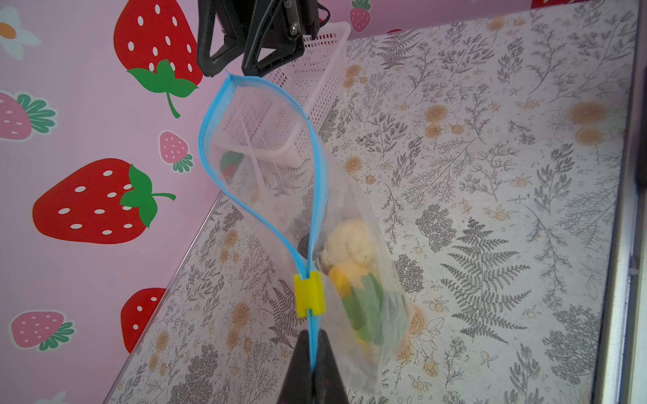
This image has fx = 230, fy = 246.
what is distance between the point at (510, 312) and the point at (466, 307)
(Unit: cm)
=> 4.7 cm
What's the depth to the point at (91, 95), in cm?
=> 41.6 cm
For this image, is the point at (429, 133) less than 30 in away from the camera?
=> yep
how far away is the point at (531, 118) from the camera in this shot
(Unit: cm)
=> 36.6 cm
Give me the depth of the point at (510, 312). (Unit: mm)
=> 287 mm
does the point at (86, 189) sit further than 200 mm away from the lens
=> yep
